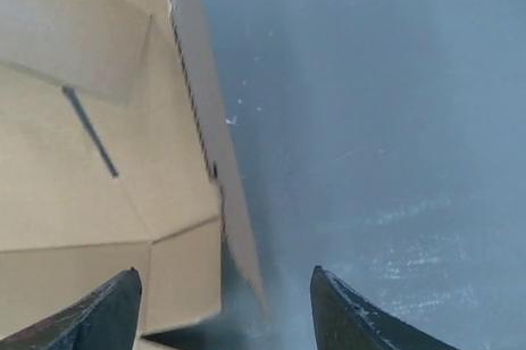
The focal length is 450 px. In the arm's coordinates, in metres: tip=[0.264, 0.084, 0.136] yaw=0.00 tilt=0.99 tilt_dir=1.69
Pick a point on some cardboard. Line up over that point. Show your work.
Cardboard: at (52, 151)
Where the gripper would land: (262, 274)
Error right in the picture ≈ -0.095 m
Error up in the picture ≈ 0.059 m
Picture right, in the arm's axes = (cos(yaw), sin(yaw)) = (cos(0.00), sin(0.00)) = (1.000, 0.000)
Picture up, in the arm's axes = (-sin(yaw), cos(yaw)) = (0.000, 1.000)
Move = error right × picture right + error up × picture up = -0.095 × (1.000, 0.000) + 0.059 × (0.000, 1.000) = (-0.095, 0.059) m
Goal = tip + move = (0.264, 0.084) + (-0.095, 0.059) = (0.169, 0.143) m
Length of the move = √((-0.095)² + 0.059²) = 0.112 m
Lined up already (within 0.02 m)? 0.112 ≥ 0.02, so no
